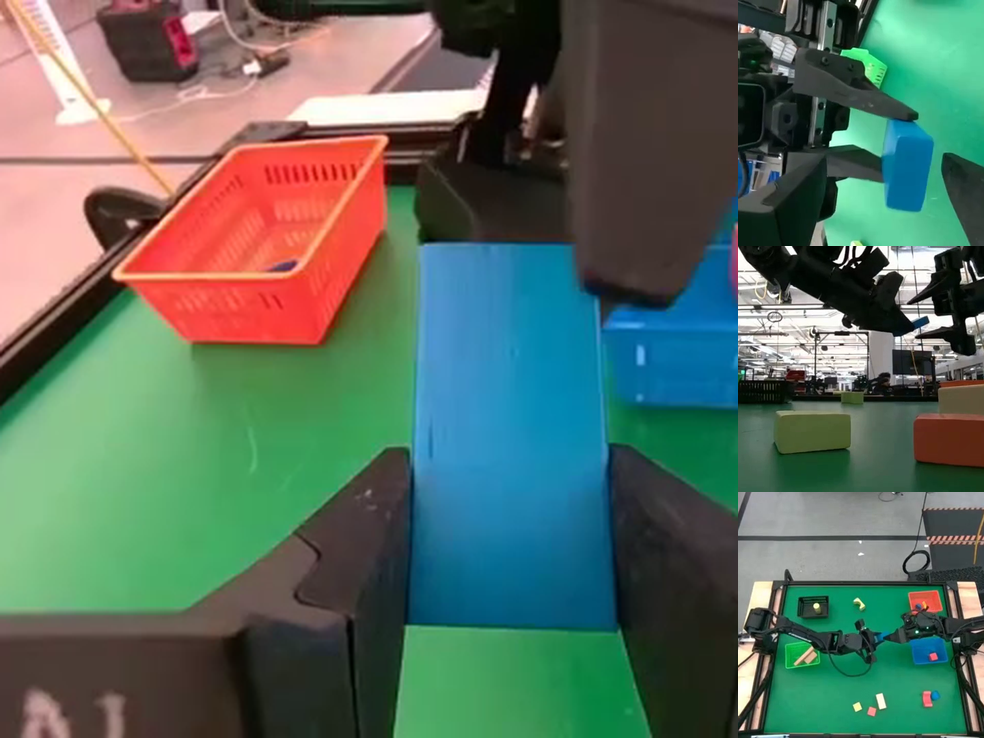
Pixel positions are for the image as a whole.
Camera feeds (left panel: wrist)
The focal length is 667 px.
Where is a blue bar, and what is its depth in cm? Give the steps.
Pixel: (509, 429)
Edge pixels: (512, 626), (521, 245)
Apparent span = sqrt((521 - 512)**2 + (626 - 245)**2) = 381 px
Actual span ~ 6.0 cm
Depth = focal length * actual span / apparent span = 667 * 6.0 / 381 = 10.5 cm
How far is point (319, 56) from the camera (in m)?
3.628
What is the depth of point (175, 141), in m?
3.054
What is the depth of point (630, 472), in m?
0.096
